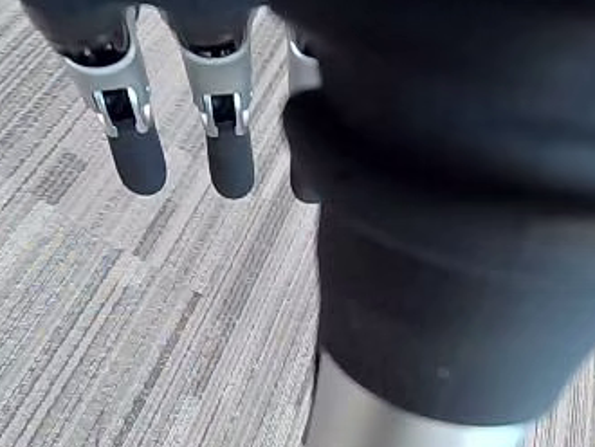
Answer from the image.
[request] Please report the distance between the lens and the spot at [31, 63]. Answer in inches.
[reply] 27.8 inches
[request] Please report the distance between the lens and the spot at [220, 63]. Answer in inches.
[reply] 5.3 inches
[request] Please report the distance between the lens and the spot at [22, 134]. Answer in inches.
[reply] 26.0 inches
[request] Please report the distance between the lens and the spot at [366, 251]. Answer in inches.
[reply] 2.5 inches
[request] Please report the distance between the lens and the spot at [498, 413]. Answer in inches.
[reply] 2.7 inches
